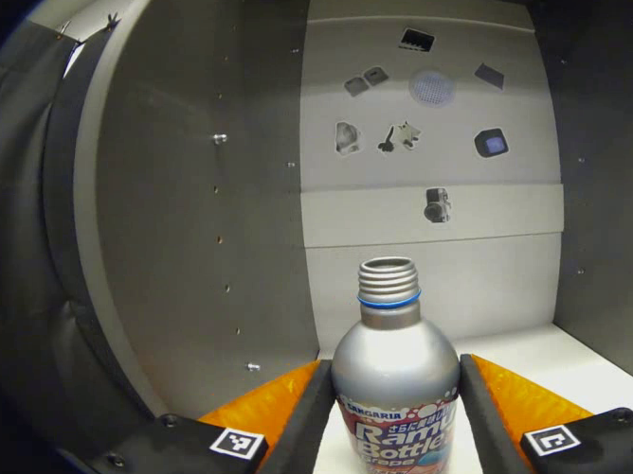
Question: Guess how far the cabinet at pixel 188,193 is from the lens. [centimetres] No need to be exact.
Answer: 15 centimetres

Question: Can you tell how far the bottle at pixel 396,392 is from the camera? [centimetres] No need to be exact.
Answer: 11 centimetres

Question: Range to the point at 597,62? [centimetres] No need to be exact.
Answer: 17 centimetres

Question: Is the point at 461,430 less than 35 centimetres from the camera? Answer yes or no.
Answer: Yes

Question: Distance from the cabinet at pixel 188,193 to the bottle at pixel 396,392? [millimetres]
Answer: 144 millimetres

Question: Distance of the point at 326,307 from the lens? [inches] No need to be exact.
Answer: 14 inches

